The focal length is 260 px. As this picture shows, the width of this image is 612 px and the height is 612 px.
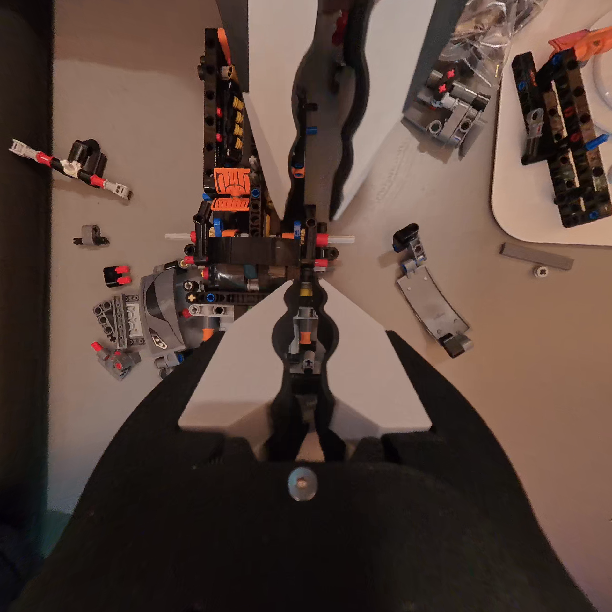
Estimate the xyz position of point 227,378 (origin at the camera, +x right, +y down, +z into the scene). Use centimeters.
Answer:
(-2.3, 2.1, 7.5)

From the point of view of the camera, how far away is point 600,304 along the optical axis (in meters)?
0.18

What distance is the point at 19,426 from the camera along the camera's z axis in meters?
0.19

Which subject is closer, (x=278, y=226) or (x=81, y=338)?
(x=278, y=226)

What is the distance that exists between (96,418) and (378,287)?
24.0 cm

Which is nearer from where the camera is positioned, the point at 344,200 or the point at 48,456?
the point at 344,200

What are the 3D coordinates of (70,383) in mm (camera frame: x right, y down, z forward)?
(-185, 61, 201)

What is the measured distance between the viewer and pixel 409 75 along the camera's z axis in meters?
0.11

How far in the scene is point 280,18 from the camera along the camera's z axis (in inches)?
3.67

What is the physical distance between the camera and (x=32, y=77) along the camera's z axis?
18.4cm

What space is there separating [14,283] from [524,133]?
37.4 cm

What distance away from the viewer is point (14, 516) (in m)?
0.19

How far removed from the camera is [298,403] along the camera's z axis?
0.632ft

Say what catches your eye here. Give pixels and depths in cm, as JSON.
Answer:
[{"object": "model", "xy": [430, 308], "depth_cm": 18.6}, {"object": "grey sub-assembly", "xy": [453, 102], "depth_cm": 16.6}, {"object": "white tray", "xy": [516, 212], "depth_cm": 18.1}]

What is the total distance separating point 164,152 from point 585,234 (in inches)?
12.10

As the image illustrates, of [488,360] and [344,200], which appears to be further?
[488,360]

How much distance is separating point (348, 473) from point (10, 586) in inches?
8.95

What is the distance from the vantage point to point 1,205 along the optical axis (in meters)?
0.18
